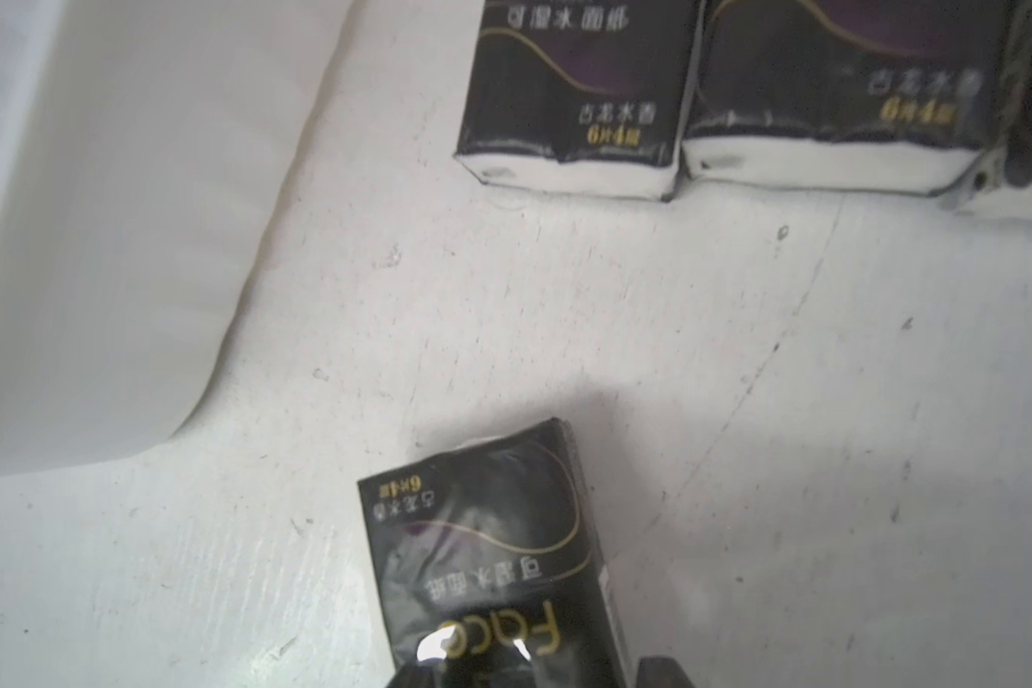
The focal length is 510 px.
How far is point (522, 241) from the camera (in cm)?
12.1
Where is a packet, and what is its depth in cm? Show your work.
Position in the image: (483, 541)
Edges: (388, 635), (605, 591)
Apparent size = √((605 - 388)² + (635 - 591)²) = 221 px
True size ≈ 4.0 cm
Depth = focal length × true size / apparent size = 510 × 4.0 / 221 = 9.2 cm
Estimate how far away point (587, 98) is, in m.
0.095
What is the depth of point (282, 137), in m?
0.133
